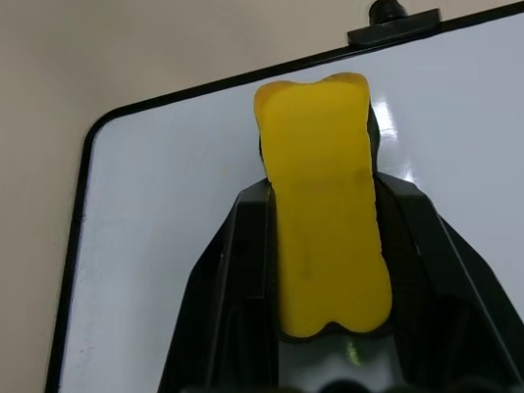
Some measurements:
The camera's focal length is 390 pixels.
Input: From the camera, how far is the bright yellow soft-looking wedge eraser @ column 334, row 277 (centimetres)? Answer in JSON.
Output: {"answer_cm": 8.1}
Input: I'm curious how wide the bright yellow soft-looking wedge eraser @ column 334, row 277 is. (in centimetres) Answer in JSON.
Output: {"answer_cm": 2.2}
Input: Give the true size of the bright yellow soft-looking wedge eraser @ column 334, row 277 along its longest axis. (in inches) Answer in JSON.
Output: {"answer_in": 2.2}
